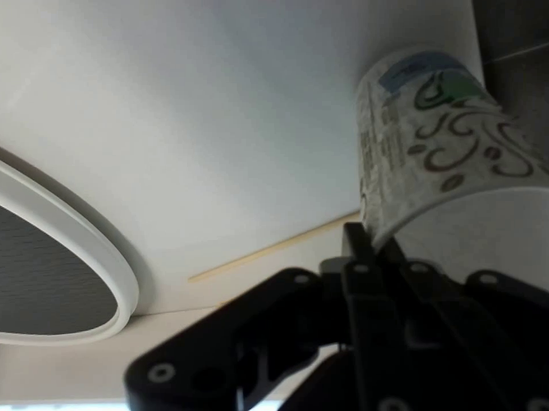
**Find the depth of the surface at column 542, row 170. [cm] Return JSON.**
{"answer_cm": 12.9}

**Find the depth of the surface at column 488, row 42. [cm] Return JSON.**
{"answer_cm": 38.2}

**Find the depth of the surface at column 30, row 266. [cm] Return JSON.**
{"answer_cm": 41.6}

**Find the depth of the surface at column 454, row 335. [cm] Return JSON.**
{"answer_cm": 8.9}

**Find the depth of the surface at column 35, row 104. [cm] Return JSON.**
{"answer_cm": 28.1}

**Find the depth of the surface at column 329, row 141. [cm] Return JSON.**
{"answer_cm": 27.5}

